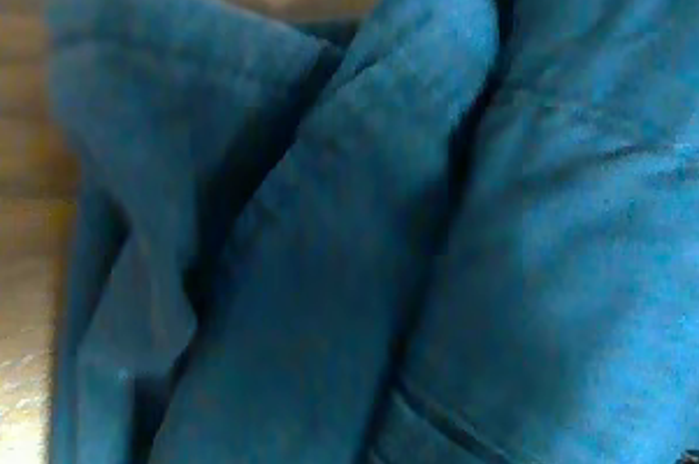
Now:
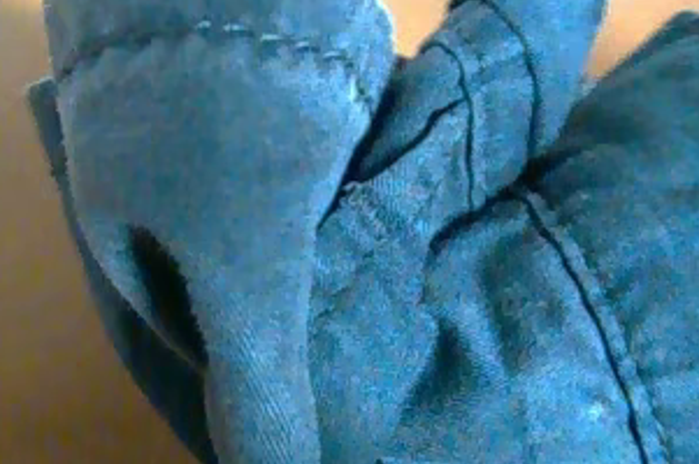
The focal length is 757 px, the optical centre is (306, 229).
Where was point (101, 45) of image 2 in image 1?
moved
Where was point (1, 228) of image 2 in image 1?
out of view
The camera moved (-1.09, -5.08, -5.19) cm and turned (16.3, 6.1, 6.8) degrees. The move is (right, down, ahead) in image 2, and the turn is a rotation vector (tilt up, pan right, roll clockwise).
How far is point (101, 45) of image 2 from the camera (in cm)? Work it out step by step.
In image 1: it moved, so can't triangulate
Depth by eye: about 9.9 cm
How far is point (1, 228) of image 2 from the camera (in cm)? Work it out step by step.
In image 1: out of view, so can't triangulate
Depth by eye: about 21.4 cm
